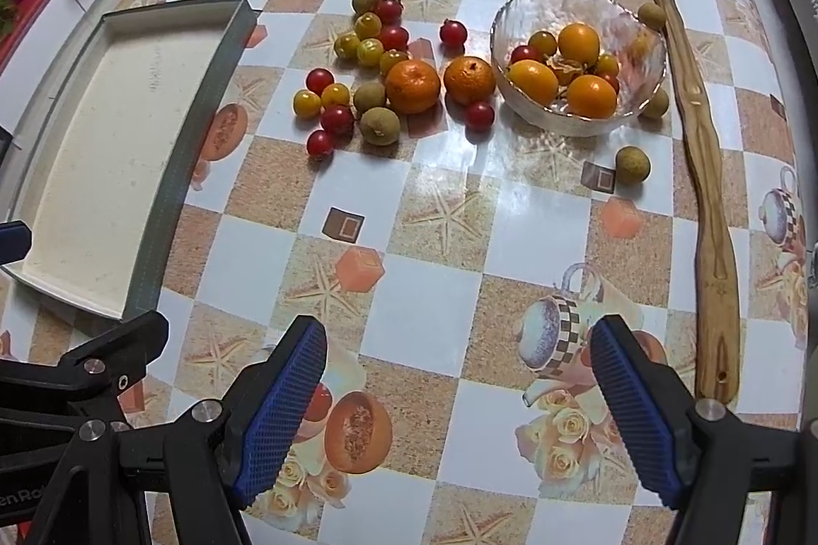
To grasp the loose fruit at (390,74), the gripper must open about 0.04 meters.
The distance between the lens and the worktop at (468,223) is 0.29 meters.
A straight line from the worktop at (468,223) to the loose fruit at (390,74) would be 0.12 meters long.
